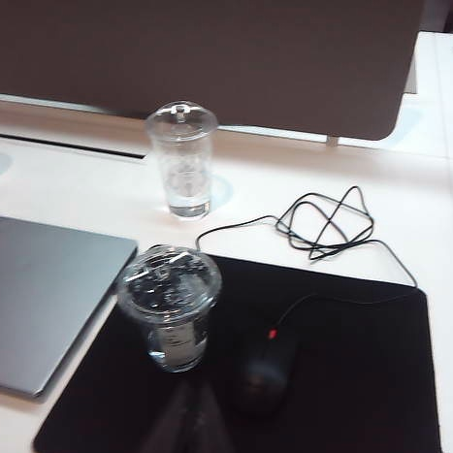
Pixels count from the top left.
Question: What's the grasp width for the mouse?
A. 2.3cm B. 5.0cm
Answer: B

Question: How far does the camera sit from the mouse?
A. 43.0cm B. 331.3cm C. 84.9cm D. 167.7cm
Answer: A

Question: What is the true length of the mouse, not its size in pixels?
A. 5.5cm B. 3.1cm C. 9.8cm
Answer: C

